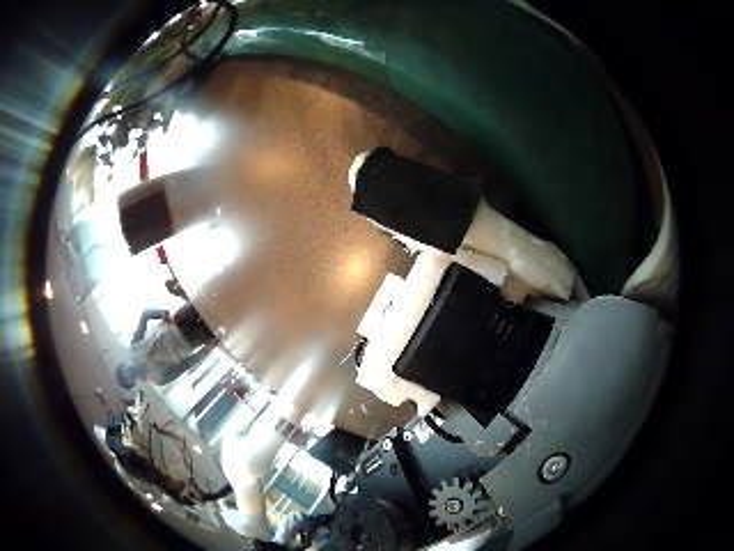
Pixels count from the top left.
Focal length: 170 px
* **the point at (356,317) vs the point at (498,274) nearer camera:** The point at (498,274).
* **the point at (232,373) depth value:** 3592 mm.
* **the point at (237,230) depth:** 80 mm.
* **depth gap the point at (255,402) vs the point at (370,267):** 3265 mm.
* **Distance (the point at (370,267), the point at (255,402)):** 5467 mm.
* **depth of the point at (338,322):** 76 mm.
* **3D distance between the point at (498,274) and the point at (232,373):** 5757 mm.
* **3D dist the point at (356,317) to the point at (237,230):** 78 mm.
